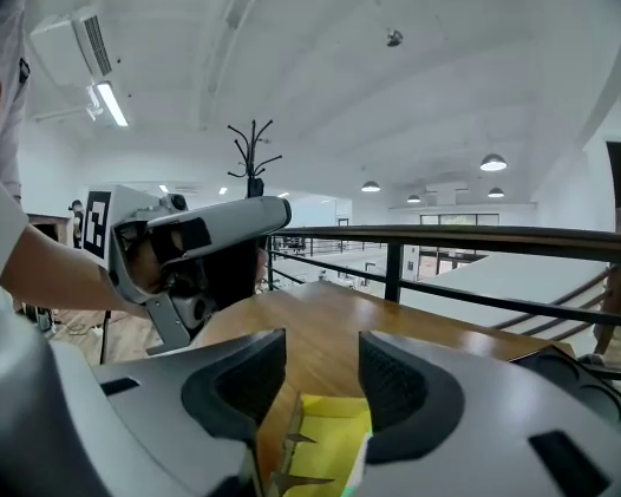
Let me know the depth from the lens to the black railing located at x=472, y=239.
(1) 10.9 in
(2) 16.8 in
2
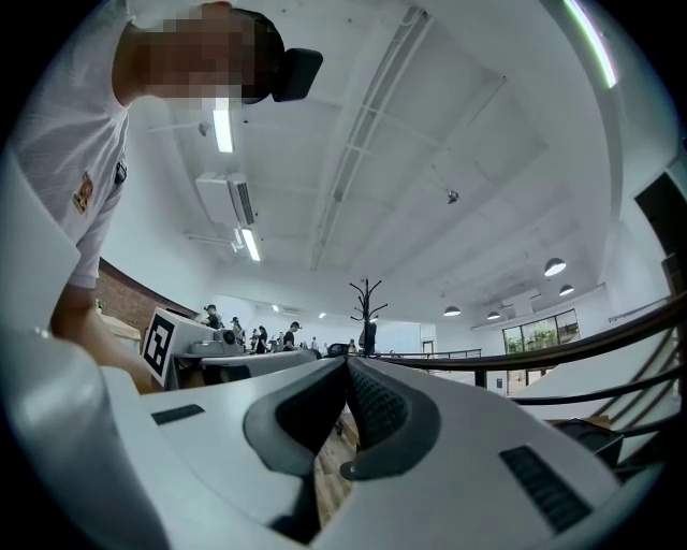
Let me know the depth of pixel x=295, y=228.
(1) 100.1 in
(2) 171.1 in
2
